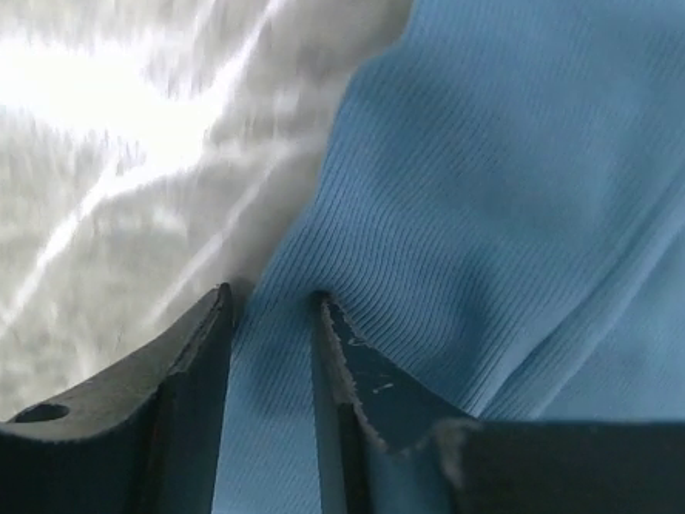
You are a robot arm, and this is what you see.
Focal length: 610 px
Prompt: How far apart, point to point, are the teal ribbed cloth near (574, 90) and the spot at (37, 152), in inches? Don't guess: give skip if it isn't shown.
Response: about 4.8in

